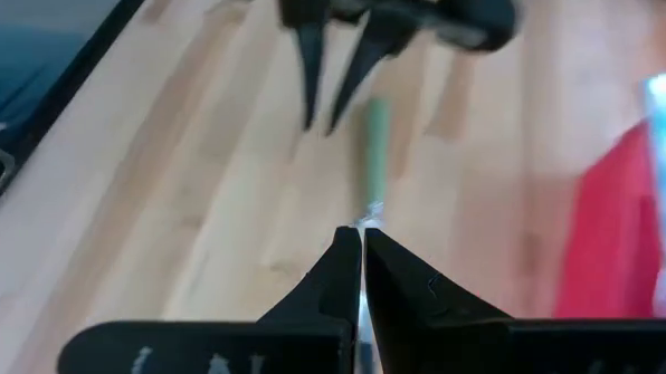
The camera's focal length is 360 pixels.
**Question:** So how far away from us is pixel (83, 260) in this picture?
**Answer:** 9.5in

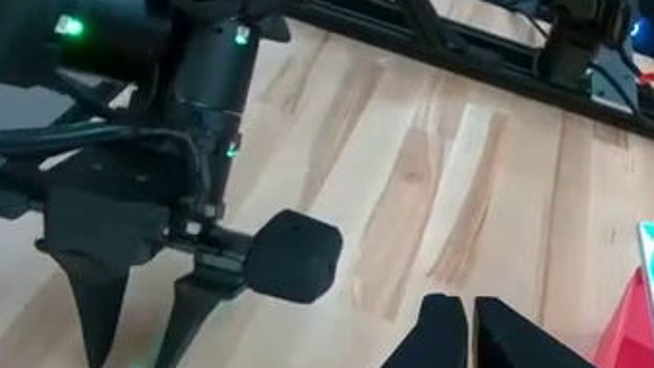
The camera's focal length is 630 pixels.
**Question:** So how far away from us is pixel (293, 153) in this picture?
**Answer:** 20.8in

